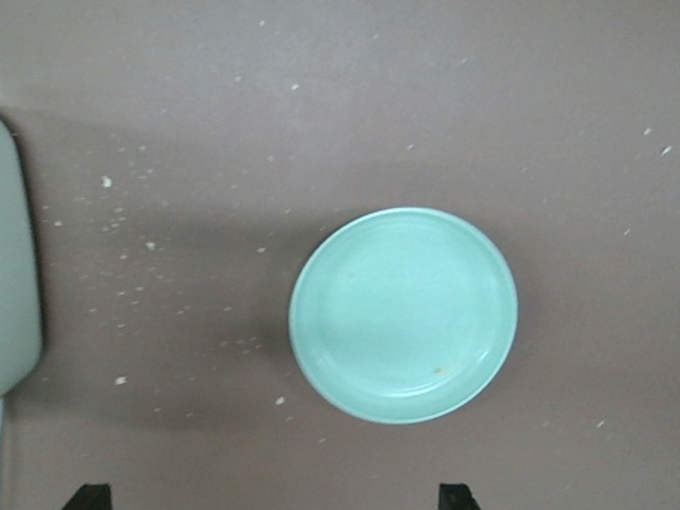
Q1. How far is the spot at pixel [561, 157] from where the picture was taken?
A. 99.6 centimetres B. 51.3 centimetres
A1. B.

Q2. The spot at pixel [313, 2] and the spot at pixel [6, 506]: which one is nearer to the camera?
A. the spot at pixel [313, 2] B. the spot at pixel [6, 506]
A2. A.

Q3. How long would a straight line from the spot at pixel [289, 311] to the spot at pixel [313, 2] be?
A. 107.9 centimetres B. 67.4 centimetres C. 42.1 centimetres D. 26.3 centimetres
A3. D.

